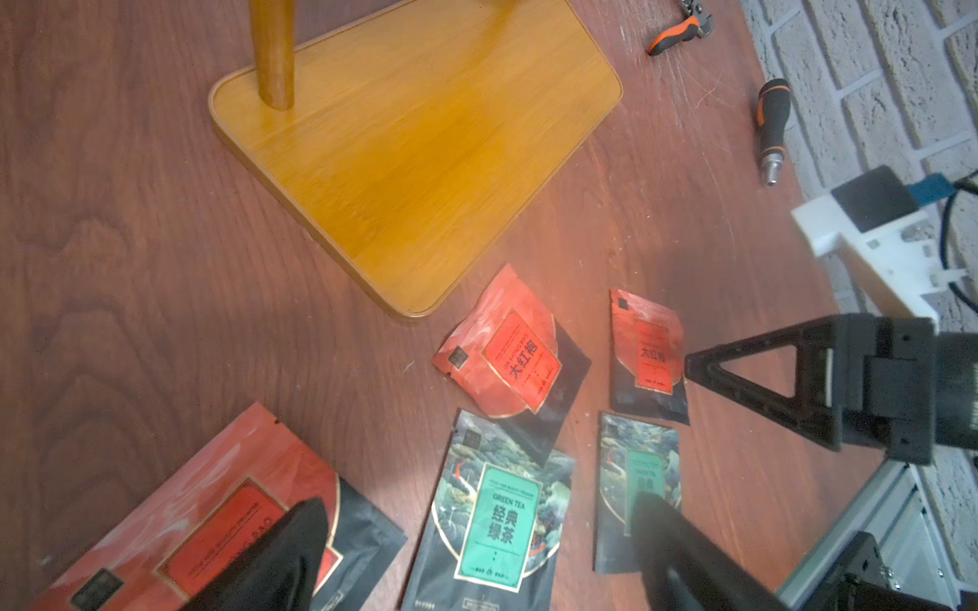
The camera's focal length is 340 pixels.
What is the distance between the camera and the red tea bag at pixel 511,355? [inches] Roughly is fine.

~8 inches.

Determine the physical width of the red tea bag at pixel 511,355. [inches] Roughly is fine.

~3 inches.

